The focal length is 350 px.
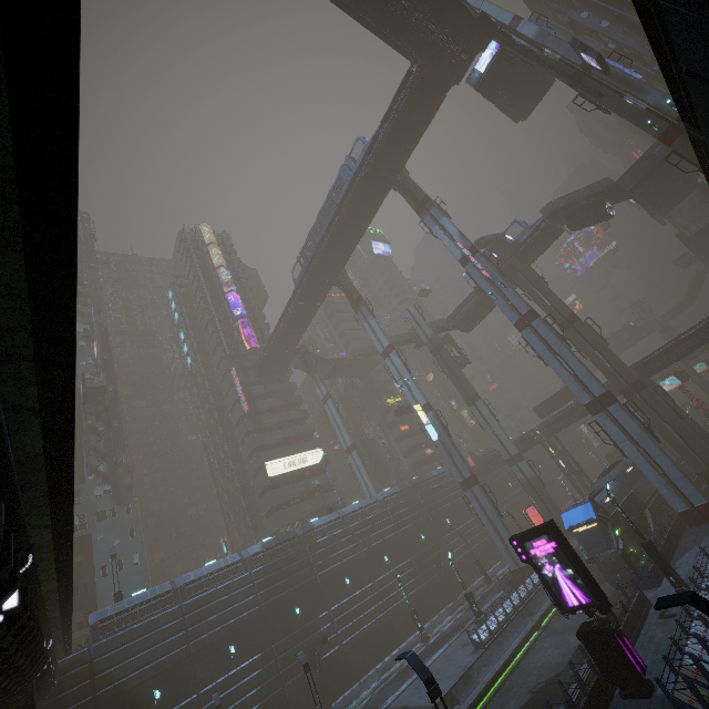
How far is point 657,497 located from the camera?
29.4m

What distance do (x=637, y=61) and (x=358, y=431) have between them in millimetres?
64271

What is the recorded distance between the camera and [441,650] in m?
28.0

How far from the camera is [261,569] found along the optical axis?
33.5 meters

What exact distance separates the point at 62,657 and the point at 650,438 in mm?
44518

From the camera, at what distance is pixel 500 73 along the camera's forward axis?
36781 mm

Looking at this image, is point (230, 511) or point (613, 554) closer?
point (613, 554)

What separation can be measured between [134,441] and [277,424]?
34.6 m

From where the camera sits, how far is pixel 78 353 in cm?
4944

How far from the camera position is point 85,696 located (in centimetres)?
2364

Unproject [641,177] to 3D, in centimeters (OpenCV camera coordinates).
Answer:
(2859, -1757, 3525)

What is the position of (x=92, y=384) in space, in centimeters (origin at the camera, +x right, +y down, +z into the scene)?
(-3527, 410, 4772)

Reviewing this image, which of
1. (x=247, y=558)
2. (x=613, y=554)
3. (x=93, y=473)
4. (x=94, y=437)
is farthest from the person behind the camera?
(x=94, y=437)

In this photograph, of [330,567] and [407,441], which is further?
[407,441]

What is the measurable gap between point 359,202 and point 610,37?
31.7 meters

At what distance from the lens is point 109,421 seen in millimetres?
46406

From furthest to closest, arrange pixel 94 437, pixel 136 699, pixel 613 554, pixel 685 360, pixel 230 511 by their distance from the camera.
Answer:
1. pixel 685 360
2. pixel 230 511
3. pixel 94 437
4. pixel 136 699
5. pixel 613 554

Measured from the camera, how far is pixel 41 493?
23.1ft

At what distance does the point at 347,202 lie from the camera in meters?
41.6

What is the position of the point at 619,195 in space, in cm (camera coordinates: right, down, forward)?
(2867, -1718, 3831)

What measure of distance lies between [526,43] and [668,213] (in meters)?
32.9

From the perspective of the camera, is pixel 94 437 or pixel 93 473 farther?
pixel 94 437

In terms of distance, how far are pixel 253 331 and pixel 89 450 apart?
3110cm
